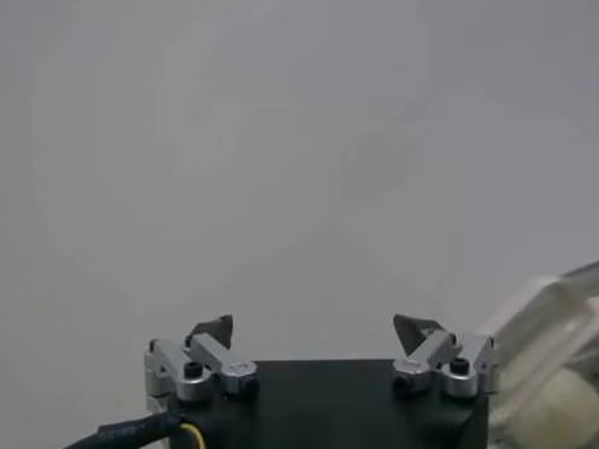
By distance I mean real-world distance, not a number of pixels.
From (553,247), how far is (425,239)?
189 mm

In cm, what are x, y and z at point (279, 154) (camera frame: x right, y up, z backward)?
(-2.8, 10.0, -57.7)

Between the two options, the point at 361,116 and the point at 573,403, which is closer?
the point at 573,403

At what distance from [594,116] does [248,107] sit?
1.674 feet

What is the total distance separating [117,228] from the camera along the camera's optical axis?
57.2 centimetres

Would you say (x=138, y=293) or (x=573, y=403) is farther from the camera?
(x=138, y=293)

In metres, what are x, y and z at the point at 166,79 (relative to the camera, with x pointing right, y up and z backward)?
(-0.194, 0.210, -0.580)

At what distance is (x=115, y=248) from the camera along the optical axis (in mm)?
571

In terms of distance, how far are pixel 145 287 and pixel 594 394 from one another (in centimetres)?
52.2

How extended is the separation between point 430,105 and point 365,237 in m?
0.213

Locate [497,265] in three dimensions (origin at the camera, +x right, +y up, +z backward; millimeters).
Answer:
(284, -59, -579)

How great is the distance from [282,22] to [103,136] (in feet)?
1.012

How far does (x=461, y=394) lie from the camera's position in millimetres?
150

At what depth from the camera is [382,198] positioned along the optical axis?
577 mm

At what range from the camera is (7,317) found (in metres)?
0.565

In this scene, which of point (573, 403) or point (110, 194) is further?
point (110, 194)

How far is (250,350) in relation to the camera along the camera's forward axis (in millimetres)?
567

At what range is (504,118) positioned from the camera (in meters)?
0.588

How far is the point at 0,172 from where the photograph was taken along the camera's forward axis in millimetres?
569

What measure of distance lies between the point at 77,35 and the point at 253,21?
259mm

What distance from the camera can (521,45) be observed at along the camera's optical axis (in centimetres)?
59.2
